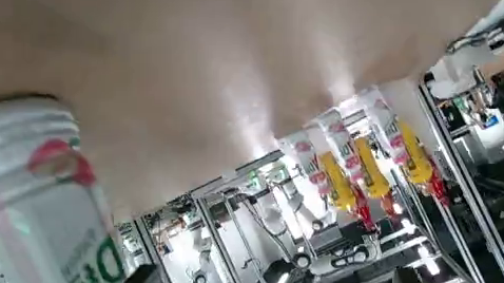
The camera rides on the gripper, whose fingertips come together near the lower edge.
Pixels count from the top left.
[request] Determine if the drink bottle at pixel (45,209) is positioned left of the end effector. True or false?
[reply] true
